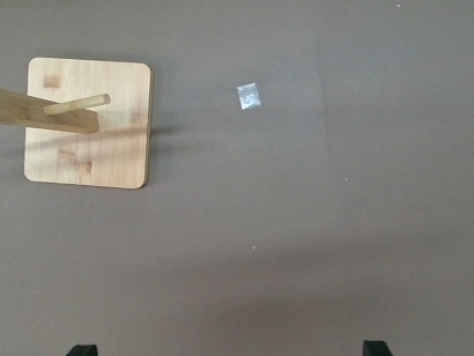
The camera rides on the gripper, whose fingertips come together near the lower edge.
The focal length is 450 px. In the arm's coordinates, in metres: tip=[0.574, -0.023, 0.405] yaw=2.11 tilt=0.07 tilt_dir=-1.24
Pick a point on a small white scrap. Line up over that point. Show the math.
Small white scrap: pixel (249, 96)
Going straight down, the gripper lands at: (275, 208)
Error right in the picture ≈ -0.032 m
Error up in the picture ≈ 0.144 m
Picture right, in the arm's axes = (cos(yaw), sin(yaw)) = (cos(2.11), sin(2.11)) = (-0.513, 0.858)
Picture up, in the arm's axes = (-sin(yaw), cos(yaw)) = (-0.858, -0.513)
Move = error right × picture right + error up × picture up = -0.032 × (-0.513, 0.858) + 0.144 × (-0.858, -0.513) = (-0.107, -0.101) m
New position = tip + move = (0.574, -0.023) + (-0.107, -0.101) = (0.467, -0.124) m
Length of the move = √((-0.107)² + (-0.101)²) = 0.147 m
Already lined up (within 0.02 m)? 0.147 ≥ 0.02, so no
